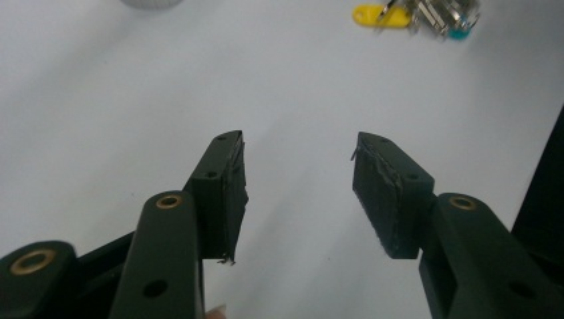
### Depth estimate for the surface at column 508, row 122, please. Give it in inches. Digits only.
8.1

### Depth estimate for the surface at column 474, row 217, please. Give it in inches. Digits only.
2.7

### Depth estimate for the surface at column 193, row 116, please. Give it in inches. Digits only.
7.3

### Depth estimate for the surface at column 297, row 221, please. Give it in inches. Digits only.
6.5

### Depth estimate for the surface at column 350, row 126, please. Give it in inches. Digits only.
7.6

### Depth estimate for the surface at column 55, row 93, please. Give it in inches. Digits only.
7.2

